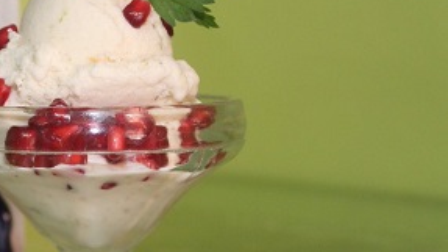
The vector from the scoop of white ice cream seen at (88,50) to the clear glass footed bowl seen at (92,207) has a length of 5 centimetres.
